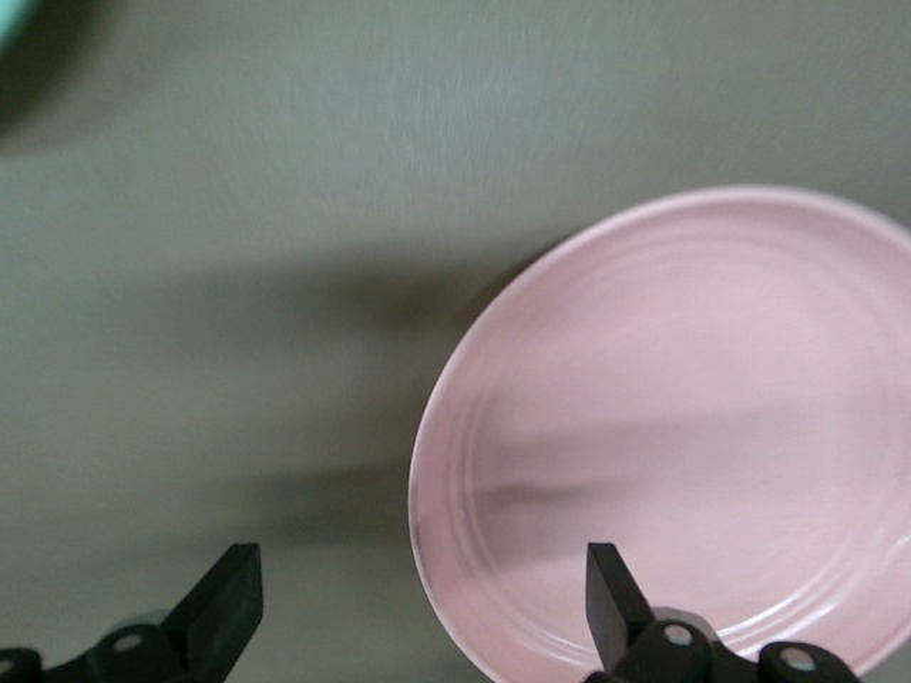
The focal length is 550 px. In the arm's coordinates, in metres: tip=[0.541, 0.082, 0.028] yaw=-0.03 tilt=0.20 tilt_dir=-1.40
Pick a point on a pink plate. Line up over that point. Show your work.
Pink plate: at (681, 392)
Going straight down, the gripper lands at: (426, 530)
Gap right in the picture ≈ 0.090 m
Gap up in the picture ≈ 0.037 m
Picture right, in the arm's axes = (cos(yaw), sin(yaw)) = (cos(-0.03), sin(-0.03)) = (1.000, -0.030)
Picture up, in the arm's axes = (-sin(yaw), cos(yaw)) = (0.030, 1.000)
Move = gap right × picture right + gap up × picture up = 0.090 × (1.000, -0.030) + 0.037 × (0.030, 1.000) = (0.091, 0.034) m
Target = tip + move = (0.541, 0.082) + (0.091, 0.034) = (0.632, 0.116) m
Length of the move = √(0.091² + 0.034²) = 0.097 m
Already lined up (within 0.02 m)? 0.097 ≥ 0.02, so no
